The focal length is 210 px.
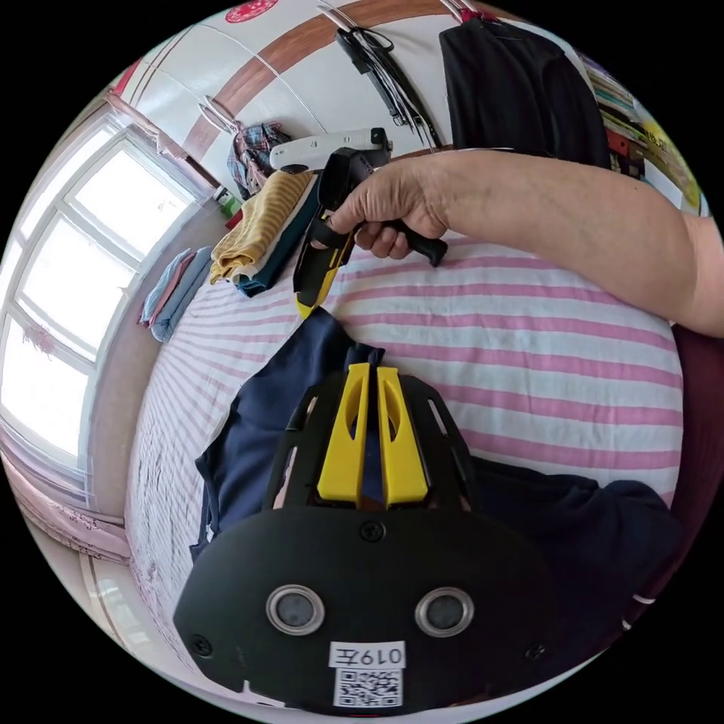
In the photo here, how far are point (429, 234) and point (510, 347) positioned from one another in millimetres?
114

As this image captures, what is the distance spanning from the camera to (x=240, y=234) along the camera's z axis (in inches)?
15.72

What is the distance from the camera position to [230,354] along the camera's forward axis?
35.1 cm

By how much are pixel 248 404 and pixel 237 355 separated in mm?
139

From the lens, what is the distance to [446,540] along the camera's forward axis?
0.139ft

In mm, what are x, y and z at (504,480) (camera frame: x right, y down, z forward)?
(86, 69, 104)

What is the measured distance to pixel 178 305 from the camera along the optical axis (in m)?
0.774

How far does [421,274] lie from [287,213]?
32.8cm

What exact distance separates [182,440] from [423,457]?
0.521 meters

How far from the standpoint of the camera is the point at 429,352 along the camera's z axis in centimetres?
17.2

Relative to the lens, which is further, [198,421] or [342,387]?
[198,421]

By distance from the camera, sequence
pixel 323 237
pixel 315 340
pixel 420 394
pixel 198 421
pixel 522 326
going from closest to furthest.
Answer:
1. pixel 420 394
2. pixel 522 326
3. pixel 323 237
4. pixel 315 340
5. pixel 198 421

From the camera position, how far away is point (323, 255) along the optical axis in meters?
0.188

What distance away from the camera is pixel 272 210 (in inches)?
12.38

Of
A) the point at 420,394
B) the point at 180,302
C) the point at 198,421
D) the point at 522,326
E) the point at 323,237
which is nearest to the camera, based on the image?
the point at 420,394

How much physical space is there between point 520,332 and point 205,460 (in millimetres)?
405

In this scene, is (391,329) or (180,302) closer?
(391,329)

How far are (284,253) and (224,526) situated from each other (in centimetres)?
46.6

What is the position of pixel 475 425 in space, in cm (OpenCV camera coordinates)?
(7.7, 4.0, 13.6)

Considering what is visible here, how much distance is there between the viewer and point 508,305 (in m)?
0.148

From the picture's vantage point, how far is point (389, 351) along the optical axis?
0.190 metres

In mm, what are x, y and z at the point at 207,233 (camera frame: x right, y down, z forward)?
(-1173, -999, 1122)

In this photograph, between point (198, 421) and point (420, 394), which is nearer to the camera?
point (420, 394)
